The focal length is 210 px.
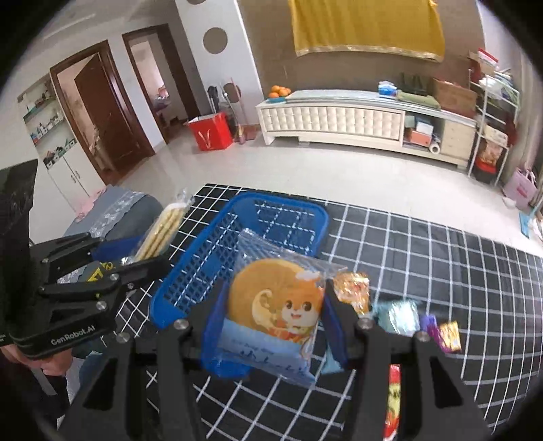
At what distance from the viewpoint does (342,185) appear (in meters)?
1.200

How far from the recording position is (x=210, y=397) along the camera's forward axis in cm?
24.6

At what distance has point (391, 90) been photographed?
3.320 feet

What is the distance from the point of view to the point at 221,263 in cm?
35.8

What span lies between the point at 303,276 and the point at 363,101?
1.497 m

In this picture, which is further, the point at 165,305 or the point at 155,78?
the point at 155,78

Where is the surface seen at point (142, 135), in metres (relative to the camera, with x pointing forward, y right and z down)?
(2.350, -1.880, -1.378)

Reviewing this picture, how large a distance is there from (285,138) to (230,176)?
67.6 cm

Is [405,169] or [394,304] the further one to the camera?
[405,169]

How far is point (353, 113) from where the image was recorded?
1.231m

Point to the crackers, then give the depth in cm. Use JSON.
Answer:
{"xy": [163, 231], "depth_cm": 12.9}

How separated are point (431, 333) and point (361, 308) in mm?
131

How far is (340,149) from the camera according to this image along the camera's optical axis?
1472 millimetres

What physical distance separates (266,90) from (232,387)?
2.183 meters

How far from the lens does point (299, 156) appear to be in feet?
4.973

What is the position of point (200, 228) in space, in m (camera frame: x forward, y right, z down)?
(0.524, -0.190, -0.005)

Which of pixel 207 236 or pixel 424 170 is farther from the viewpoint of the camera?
pixel 424 170

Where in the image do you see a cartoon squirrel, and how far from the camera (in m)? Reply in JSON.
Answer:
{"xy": [275, 305], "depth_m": 0.099}

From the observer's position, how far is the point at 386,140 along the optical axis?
1.253 metres
